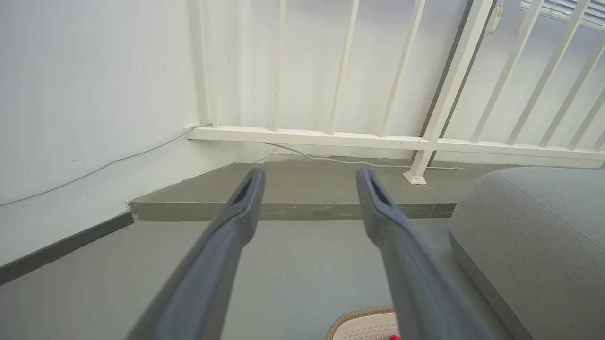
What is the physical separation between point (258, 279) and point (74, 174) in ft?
1.64

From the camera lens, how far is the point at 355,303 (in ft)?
1.76

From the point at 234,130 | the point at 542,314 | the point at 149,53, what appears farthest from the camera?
the point at 234,130

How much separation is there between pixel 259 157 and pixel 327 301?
601 millimetres

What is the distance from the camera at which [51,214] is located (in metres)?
0.50

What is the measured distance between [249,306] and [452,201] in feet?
2.45

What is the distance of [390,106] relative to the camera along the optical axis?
74.9 cm

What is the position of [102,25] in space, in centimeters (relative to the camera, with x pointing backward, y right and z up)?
(-44.9, -40.9, 28.2)

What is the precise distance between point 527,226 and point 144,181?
93.8cm

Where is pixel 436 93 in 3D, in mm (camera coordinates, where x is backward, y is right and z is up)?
(-941, 561, 286)

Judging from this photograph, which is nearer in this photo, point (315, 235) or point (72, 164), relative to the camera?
point (72, 164)

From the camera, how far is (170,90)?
0.61m

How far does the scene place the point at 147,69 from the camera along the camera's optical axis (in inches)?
21.55

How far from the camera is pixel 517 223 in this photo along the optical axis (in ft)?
1.51

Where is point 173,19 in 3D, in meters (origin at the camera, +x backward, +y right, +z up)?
(-0.549, -0.312, 0.351)

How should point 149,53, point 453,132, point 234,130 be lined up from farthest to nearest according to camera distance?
point 453,132 → point 234,130 → point 149,53

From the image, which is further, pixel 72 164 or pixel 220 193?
pixel 220 193

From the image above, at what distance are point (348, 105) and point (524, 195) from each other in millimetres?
656

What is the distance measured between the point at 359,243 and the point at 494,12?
817 millimetres

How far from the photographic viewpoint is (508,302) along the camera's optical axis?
458 mm

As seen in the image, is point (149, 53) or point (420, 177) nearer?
point (149, 53)

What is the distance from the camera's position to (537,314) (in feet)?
1.30

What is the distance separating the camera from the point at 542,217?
425 mm
